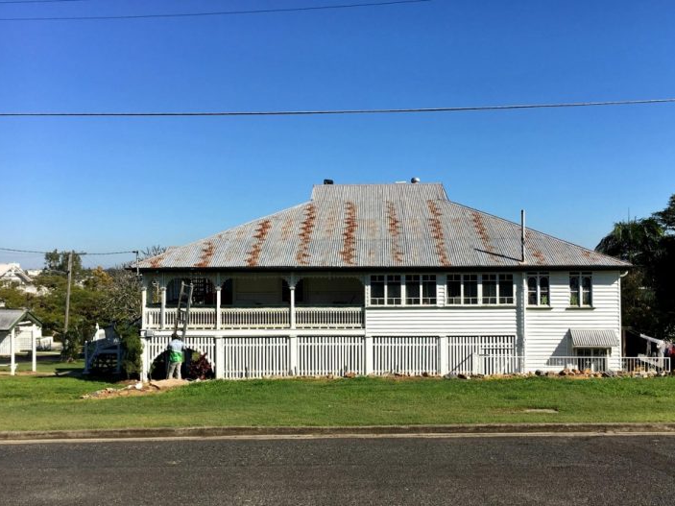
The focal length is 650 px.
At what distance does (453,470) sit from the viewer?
8.77 meters

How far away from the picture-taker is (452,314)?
76.3ft

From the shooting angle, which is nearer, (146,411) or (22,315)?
(146,411)

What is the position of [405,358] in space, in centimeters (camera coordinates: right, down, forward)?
(237, 366, 2251)

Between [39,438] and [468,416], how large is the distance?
7.97 m

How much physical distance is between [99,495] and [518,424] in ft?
23.9

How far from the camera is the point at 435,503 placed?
733 cm

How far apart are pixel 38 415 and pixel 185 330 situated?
893 cm

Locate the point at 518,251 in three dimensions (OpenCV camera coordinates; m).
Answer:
(6.66, -0.07, 23.76)

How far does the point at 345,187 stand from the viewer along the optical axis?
29.2 metres

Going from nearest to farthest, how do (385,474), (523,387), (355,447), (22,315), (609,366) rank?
(385,474)
(355,447)
(523,387)
(609,366)
(22,315)

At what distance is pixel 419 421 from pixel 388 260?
456 inches

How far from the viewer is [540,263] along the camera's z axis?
2285 cm

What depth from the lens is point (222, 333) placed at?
23.1 metres

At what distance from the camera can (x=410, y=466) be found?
29.7 ft

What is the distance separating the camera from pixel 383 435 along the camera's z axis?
11.5 meters

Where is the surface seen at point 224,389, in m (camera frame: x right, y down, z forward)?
(-3.24, 3.91, 18.64)

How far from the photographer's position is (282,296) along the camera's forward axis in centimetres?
2616

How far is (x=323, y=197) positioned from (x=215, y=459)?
19878 millimetres

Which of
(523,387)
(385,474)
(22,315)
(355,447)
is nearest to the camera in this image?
(385,474)

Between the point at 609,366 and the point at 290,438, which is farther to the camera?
the point at 609,366

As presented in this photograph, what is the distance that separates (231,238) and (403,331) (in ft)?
25.1

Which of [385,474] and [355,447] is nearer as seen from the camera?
[385,474]
